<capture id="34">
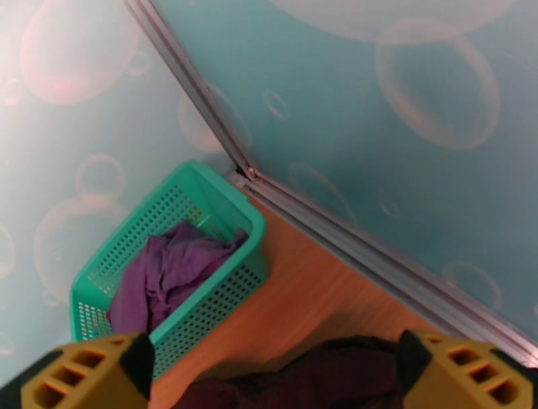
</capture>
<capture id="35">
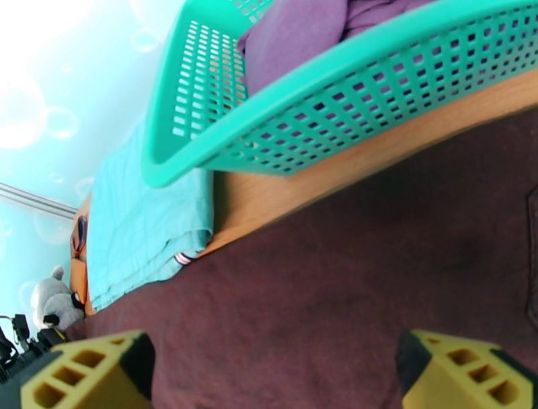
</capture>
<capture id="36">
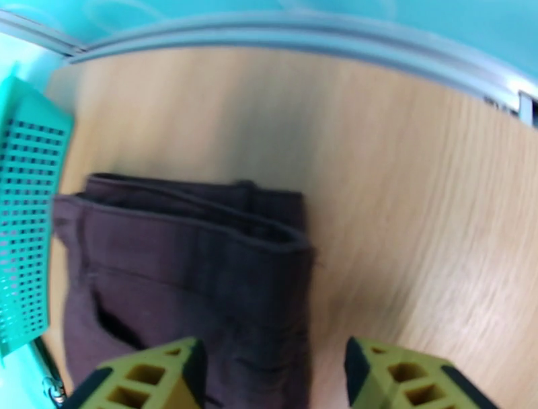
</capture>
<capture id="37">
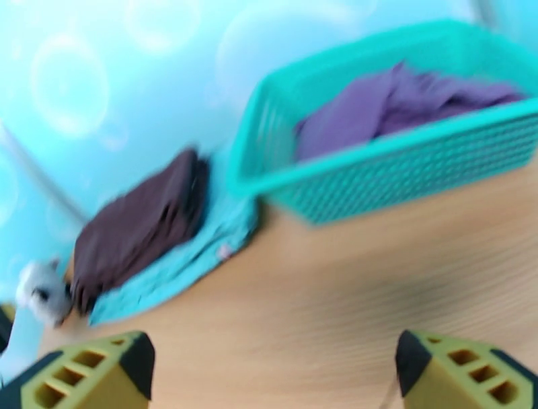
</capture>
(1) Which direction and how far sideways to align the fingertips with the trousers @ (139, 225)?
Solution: 197 millimetres to the left
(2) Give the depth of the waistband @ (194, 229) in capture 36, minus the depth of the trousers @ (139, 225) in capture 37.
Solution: -257 millimetres
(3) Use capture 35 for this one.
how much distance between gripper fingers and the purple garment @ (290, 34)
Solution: around 206 millimetres
